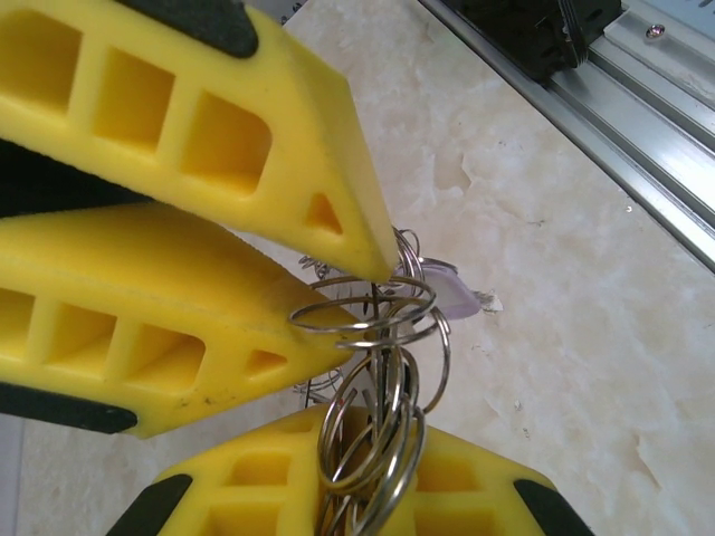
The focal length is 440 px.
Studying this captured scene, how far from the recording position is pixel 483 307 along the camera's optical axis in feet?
0.938

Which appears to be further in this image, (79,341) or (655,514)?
(655,514)

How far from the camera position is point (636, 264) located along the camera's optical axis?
244mm

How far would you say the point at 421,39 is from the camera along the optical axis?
40.2cm

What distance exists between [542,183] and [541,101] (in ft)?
0.222

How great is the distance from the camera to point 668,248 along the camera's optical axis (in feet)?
0.781

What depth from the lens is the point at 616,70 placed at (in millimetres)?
288

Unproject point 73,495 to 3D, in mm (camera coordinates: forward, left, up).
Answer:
(471, 300, -243)

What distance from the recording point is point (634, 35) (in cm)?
28.8

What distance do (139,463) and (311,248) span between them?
1.508ft

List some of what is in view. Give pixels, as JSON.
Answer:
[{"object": "keyring", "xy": [374, 441]}]

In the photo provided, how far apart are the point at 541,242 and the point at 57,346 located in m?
0.273

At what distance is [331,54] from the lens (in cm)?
47.2

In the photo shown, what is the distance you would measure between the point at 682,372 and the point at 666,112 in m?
0.155

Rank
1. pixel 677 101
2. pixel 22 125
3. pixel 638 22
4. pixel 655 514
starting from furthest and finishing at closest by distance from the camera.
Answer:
1. pixel 638 22
2. pixel 677 101
3. pixel 655 514
4. pixel 22 125

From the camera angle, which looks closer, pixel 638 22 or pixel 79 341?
pixel 79 341

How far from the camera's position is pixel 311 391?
33.5cm

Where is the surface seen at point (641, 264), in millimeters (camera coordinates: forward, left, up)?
(243, -163, 4)
